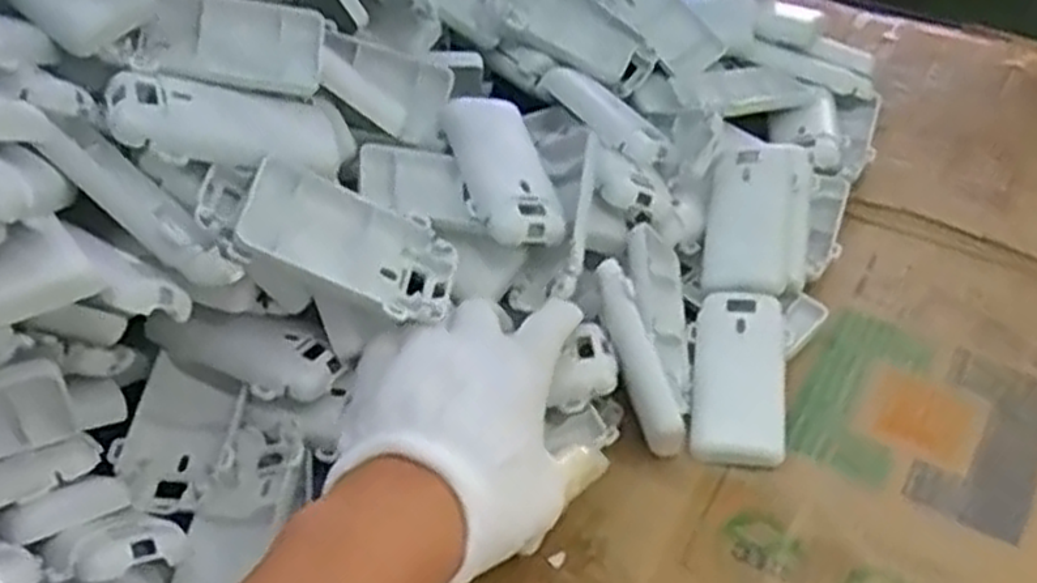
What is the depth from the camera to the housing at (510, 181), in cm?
48.9
